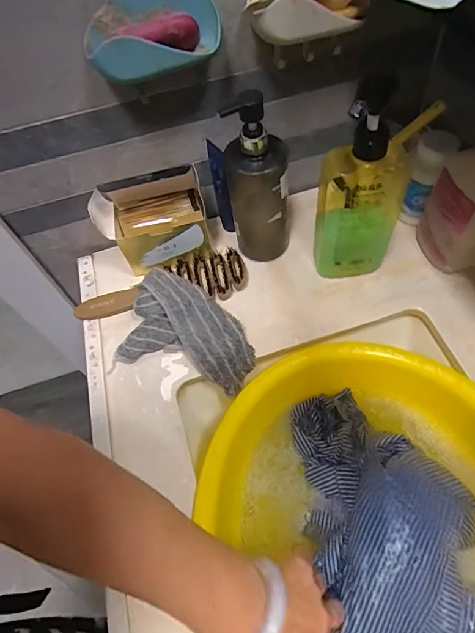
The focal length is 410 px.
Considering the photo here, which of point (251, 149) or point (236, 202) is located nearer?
point (251, 149)

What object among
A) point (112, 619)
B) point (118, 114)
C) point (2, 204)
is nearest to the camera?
point (112, 619)

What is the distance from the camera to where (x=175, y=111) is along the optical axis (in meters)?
0.436

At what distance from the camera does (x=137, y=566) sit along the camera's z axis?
0.265 m

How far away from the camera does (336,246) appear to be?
0.449 m

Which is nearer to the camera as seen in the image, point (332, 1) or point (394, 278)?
point (332, 1)

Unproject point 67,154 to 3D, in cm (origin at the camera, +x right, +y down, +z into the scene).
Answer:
(-18.5, -17.8, 43.7)

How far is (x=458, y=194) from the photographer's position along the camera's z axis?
0.402 m

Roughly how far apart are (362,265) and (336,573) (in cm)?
32.4

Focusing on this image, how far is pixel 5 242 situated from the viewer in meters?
0.498

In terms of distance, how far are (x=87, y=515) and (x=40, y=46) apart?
411 mm

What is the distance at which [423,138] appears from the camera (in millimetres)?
459

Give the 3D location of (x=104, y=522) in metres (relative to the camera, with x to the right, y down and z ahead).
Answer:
(-0.079, 0.122, 0.257)

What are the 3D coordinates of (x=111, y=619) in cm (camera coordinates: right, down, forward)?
(-10.2, 24.7, 35.8)

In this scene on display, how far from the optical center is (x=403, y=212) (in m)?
0.516

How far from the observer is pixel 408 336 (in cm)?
51.9

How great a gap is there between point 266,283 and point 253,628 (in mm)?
339

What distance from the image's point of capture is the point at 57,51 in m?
0.408

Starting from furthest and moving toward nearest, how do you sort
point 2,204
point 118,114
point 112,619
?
1. point 2,204
2. point 118,114
3. point 112,619

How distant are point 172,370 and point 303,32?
0.380 metres

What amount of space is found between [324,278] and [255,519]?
0.934ft

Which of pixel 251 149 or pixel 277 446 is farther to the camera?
pixel 277 446

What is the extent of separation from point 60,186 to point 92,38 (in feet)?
0.567
